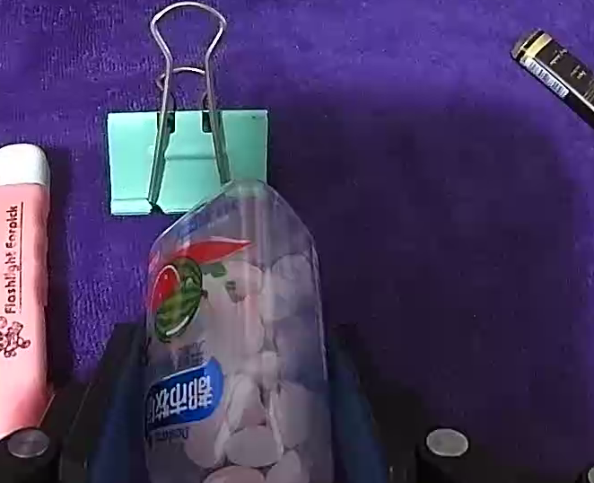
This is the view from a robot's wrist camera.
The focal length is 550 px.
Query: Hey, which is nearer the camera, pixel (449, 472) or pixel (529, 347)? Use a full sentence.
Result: In the comparison between pixel (449, 472) and pixel (529, 347), the closer to the camera is pixel (449, 472).
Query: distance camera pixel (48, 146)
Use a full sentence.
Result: The range from the camera to pixel (48, 146) is 14.5 centimetres.
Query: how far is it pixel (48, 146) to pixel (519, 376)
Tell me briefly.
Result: Straight-line distance, pixel (48, 146) to pixel (519, 376): 14.8 centimetres.
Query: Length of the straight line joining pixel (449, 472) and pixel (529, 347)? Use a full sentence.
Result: Going straight from pixel (449, 472) to pixel (529, 347) covers 8.4 centimetres.
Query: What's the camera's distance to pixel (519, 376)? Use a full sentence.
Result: In this image, the depth of pixel (519, 376) is roughly 14.2 centimetres.
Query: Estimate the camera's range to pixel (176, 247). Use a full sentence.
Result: From the viewpoint of this photo, pixel (176, 247) is 10.5 centimetres away.
